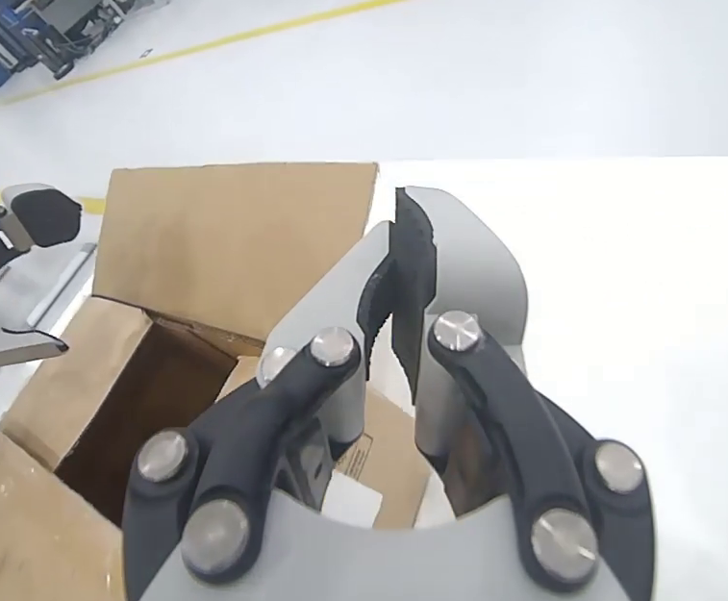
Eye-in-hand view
Question: Give an estimate of the distance between the box at (226, 236) and the surface at (27, 25). Report lengths in metres.
Answer: Estimated: 5.77m.

Question: Is the box at (226, 236) less than 0.7m out from the lens?
Answer: Yes.

Question: How much farther into the scene does the surface at (27, 25) lie than the surface at (308, 34), in metres?
Answer: The surface at (27, 25) is farther by 1.90m.

Question: how far is the surface at (608, 62) from the surface at (115, 156) in real life
Report lengths in metres.
Answer: Best guess: 2.49m.

Question: What distance separates the surface at (7, 371) from the camera, in metres?
Answer: Its depth is about 1.85m.

